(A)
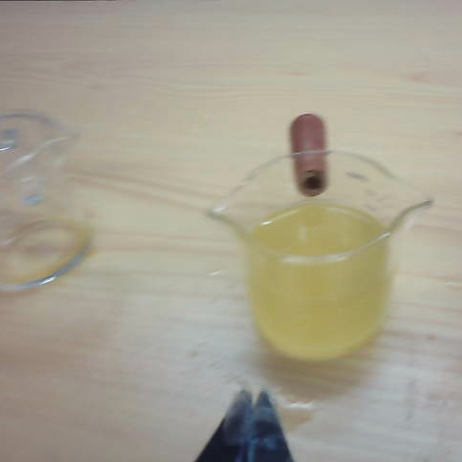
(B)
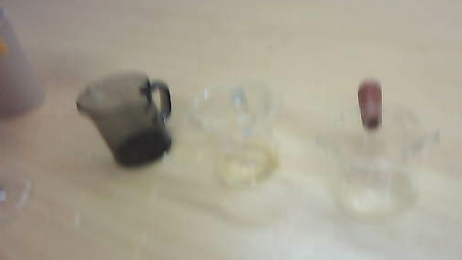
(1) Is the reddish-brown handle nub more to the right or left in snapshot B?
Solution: Right
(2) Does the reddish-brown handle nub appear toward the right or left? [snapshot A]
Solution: Right
